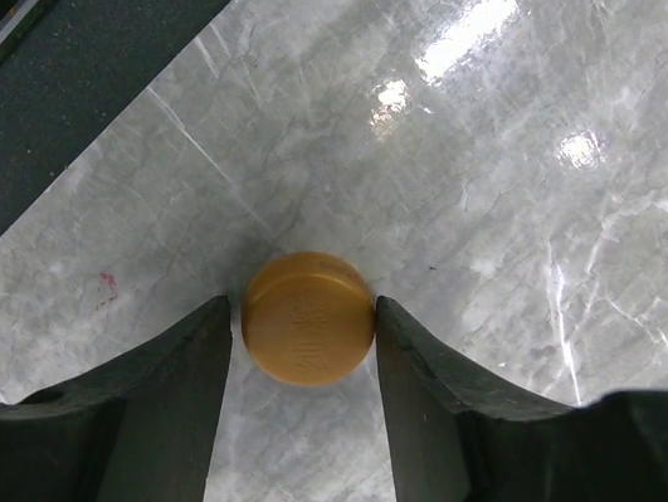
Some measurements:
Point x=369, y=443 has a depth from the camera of seven inches.
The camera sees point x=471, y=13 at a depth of five inches.
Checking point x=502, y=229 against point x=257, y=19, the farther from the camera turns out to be point x=502, y=229.
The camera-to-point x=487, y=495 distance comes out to two inches.
